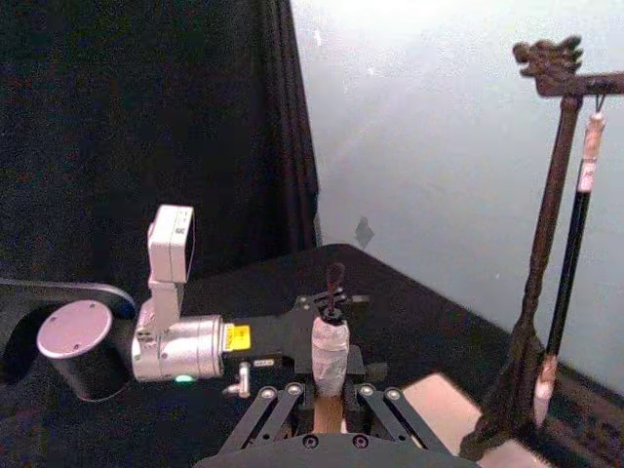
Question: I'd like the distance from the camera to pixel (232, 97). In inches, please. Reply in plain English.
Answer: In camera coordinates, pixel (232, 97) has a depth of 34.3 inches.

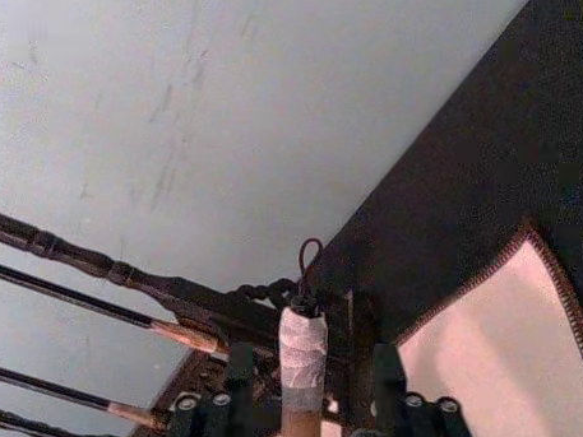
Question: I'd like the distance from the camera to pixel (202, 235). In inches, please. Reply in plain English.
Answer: In camera coordinates, pixel (202, 235) has a depth of 18.8 inches.

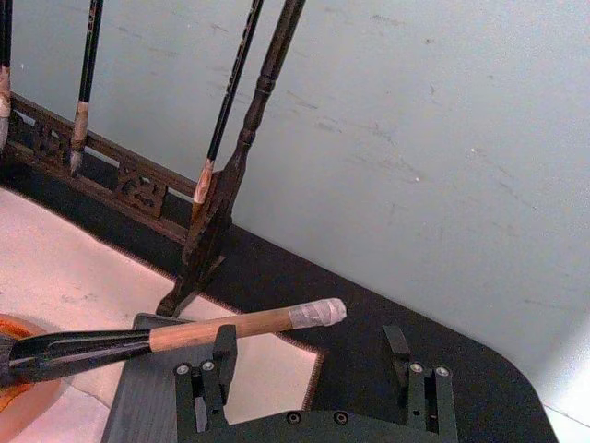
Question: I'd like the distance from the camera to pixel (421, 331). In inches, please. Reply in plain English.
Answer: In camera coordinates, pixel (421, 331) has a depth of 16.8 inches.

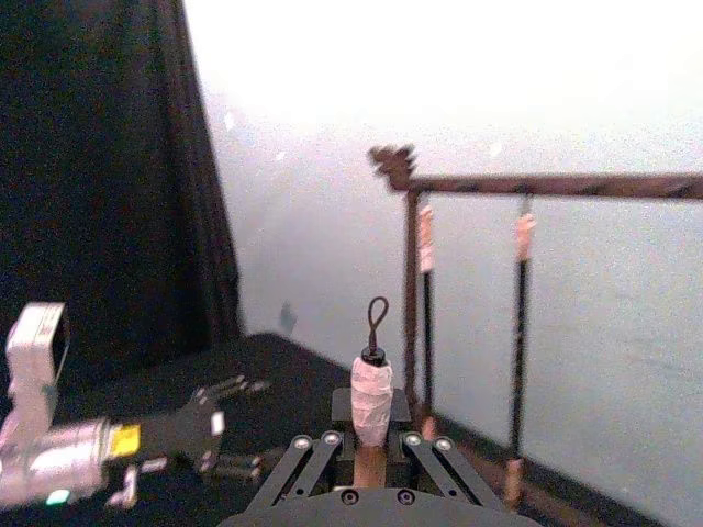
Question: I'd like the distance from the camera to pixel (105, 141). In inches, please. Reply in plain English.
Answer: In camera coordinates, pixel (105, 141) has a depth of 33.6 inches.

